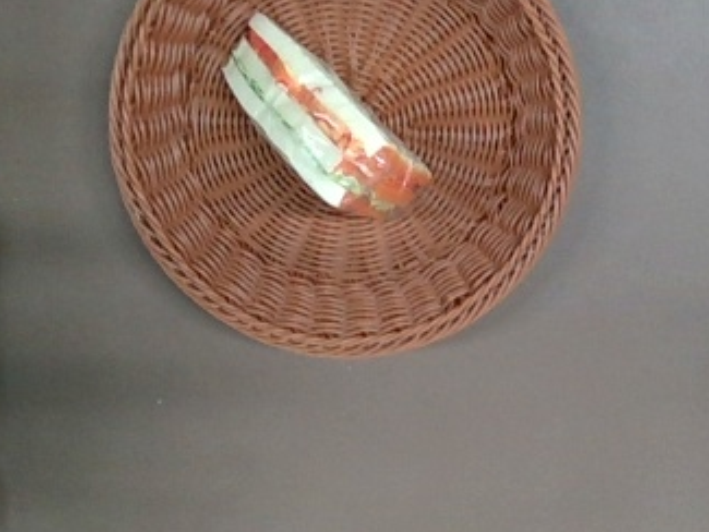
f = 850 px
Query: How far does the camera sit from the surface at (x=184, y=225) in cm?
Result: 56.8 centimeters
Query: Judging from the image, how far is the surface at (x=581, y=258) from the surface at (x=319, y=323) in cm?
Result: 19.2 centimeters
Query: Please determine how far apart the surface at (x=203, y=469) and the surface at (x=638, y=18) are. Measure in cm.
Result: 44.8 centimeters
Query: Camera-to-surface at (x=581, y=258) range in cm?
Result: 59.6 centimeters
Query: How far away does the surface at (x=25, y=461) sit from the point where this was shot in cm?
Result: 64.2 centimeters
Query: How distant is the surface at (x=184, y=225) from the surface at (x=391, y=112) in cm?
Result: 15.6 centimeters
